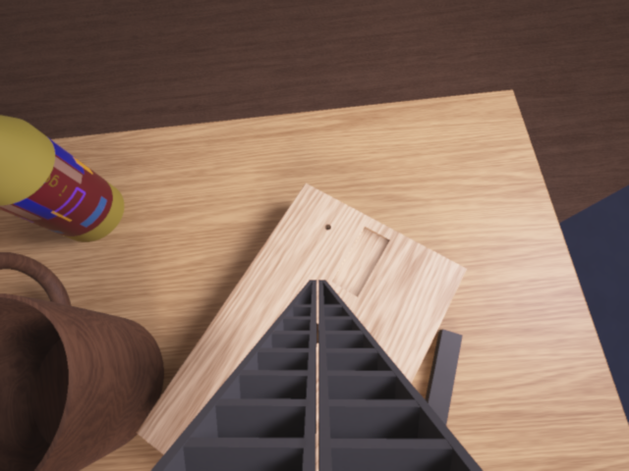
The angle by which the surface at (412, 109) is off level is 0 deg.
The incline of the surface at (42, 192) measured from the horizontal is 90 deg.
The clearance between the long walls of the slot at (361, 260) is 2 cm.
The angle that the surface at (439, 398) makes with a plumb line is 90 deg.
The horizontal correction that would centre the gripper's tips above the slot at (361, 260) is 4 cm.
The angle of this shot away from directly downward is 19 deg.
